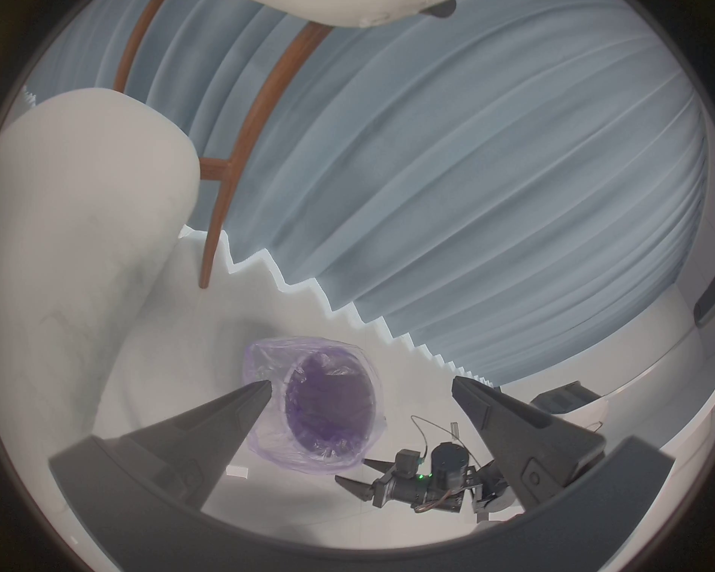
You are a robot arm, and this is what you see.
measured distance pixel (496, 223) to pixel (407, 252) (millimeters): 288
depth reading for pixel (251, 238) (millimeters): 498
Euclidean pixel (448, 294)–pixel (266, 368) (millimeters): 695
